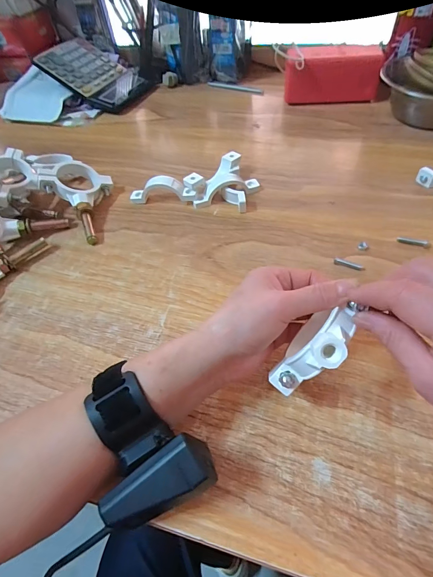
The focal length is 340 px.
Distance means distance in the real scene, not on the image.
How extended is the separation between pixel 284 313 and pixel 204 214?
236 millimetres

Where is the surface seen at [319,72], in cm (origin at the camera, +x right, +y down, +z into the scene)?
(16.6, -34.8, 54.0)

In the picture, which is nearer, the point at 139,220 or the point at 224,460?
the point at 224,460

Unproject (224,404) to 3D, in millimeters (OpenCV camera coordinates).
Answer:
(6, 94, 271)

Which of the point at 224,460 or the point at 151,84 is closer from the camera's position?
the point at 224,460

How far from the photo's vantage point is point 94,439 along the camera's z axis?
208mm

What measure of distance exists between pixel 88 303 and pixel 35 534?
199mm

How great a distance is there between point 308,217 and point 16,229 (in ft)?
1.147

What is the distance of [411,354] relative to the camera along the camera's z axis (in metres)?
0.181

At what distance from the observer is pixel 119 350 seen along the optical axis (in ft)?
1.022

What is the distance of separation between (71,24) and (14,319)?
71.9 cm

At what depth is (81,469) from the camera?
203 millimetres

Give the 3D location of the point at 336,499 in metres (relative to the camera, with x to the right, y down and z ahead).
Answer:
(0.080, 0.141, 0.224)

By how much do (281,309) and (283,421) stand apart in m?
0.097

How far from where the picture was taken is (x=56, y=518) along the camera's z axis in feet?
0.688

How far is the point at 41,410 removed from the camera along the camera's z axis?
0.736ft

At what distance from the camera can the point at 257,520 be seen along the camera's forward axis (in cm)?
22.1

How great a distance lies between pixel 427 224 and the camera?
37.9cm

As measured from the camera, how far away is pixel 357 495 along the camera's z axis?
0.224 m

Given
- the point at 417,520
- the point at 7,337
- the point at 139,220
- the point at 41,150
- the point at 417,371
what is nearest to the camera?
the point at 417,371

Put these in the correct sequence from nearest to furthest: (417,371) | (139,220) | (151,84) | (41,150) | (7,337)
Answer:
1. (417,371)
2. (7,337)
3. (139,220)
4. (41,150)
5. (151,84)

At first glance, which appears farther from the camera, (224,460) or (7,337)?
(7,337)
